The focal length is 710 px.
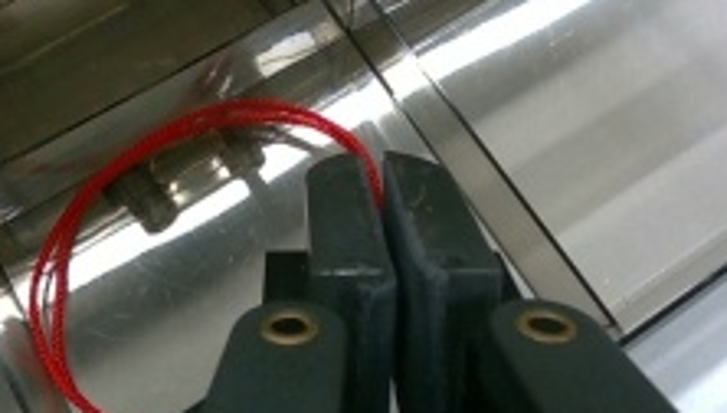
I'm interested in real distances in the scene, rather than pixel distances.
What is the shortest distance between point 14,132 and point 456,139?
10.1cm

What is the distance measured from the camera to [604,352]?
0.224 feet

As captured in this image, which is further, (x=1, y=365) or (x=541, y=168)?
(x=541, y=168)

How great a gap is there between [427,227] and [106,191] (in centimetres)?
9.0

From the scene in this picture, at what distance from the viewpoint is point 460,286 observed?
0.077 meters

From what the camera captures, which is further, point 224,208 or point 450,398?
point 224,208

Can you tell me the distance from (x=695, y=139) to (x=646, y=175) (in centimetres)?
1.5

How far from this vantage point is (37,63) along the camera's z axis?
16.2 centimetres

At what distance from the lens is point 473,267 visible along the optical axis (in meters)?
0.078

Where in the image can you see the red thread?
(60,276)

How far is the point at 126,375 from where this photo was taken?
141 millimetres

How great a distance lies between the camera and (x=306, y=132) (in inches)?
6.29

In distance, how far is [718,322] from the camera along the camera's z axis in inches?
5.90

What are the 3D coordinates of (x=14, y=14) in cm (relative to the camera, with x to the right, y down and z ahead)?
(-8.6, -4.7, 16.6)

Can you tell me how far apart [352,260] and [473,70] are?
0.100 metres

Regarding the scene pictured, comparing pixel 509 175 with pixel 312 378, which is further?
pixel 509 175

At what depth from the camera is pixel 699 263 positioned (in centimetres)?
15.4

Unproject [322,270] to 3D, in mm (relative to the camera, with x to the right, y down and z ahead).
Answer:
(-5, 7, 79)
